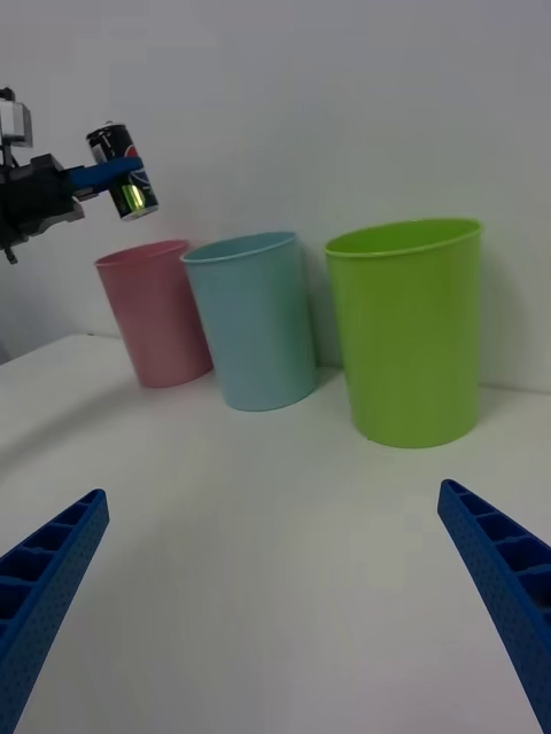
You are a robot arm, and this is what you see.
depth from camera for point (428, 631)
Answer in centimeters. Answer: 31.5cm
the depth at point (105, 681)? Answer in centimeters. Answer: 33.1cm
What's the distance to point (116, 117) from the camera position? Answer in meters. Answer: 0.709m
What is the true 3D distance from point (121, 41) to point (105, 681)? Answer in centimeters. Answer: 76.6cm
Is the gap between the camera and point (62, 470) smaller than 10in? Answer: No
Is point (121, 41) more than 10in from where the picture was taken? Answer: Yes
